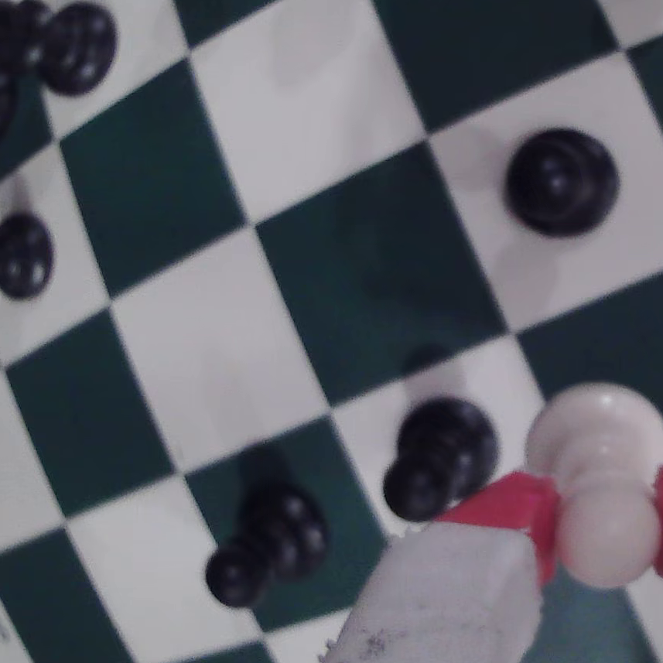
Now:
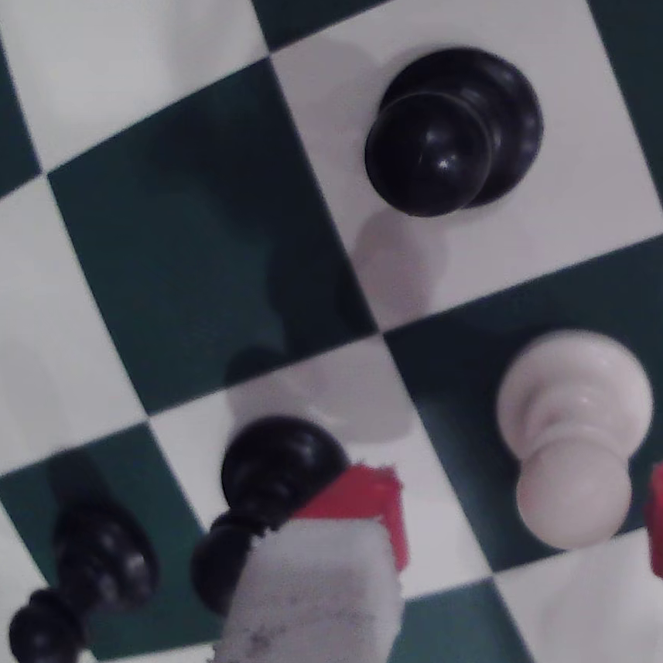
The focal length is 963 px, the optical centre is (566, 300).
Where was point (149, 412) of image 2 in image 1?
[332, 405]
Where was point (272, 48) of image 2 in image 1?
[429, 132]
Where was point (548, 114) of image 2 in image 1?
[624, 174]
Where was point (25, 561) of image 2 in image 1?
[207, 541]
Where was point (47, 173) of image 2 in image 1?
[255, 225]
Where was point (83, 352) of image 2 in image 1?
[278, 361]
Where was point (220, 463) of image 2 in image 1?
[395, 435]
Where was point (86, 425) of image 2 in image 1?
[276, 421]
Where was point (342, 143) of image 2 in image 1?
[482, 199]
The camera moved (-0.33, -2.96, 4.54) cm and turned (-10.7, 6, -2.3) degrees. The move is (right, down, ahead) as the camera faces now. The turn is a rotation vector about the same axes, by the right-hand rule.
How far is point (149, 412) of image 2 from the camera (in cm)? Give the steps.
In image 1: (332, 405)
Lens distortion: too large to triangulate
Depth ≈ 12.0 cm
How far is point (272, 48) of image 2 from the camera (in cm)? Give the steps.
In image 1: (429, 132)
Lens distortion: too large to triangulate
Depth ≈ 10.7 cm
